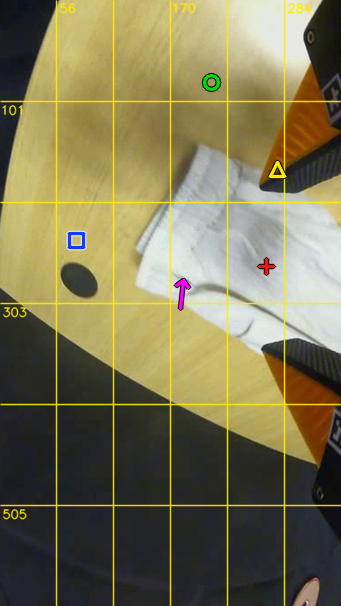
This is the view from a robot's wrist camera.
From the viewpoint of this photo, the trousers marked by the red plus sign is 257 millimetres away.
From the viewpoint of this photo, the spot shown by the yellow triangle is 116 millimetres away.
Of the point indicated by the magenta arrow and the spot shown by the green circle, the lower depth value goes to the spot shown by the green circle.
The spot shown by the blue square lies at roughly 314 millimetres from the camera.
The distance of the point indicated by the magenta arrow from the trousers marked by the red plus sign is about 97 millimetres.
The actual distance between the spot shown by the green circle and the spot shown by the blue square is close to 238 millimetres.
